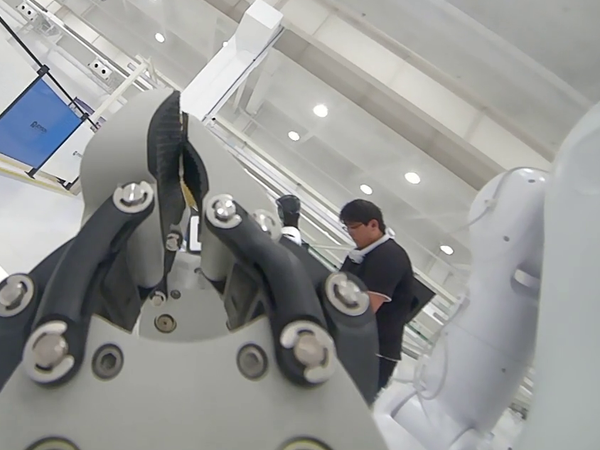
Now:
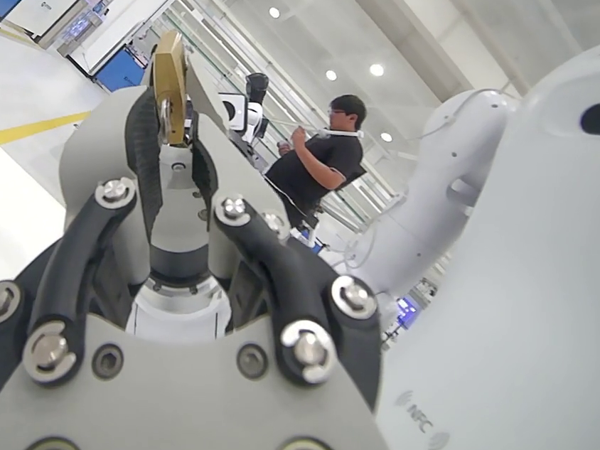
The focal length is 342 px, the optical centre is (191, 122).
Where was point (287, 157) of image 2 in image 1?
hidden
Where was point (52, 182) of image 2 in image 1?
hidden
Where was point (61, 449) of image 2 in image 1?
on the gripper
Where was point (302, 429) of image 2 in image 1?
on the gripper
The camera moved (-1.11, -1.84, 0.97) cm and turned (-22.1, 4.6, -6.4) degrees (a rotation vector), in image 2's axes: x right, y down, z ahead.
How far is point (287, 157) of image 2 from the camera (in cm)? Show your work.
Same point in image 1: hidden, so can't triangulate
Estimated depth ≈ 206.0 cm
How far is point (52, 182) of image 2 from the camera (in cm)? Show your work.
Same point in image 1: hidden, so can't triangulate
Estimated depth ≈ 228.3 cm
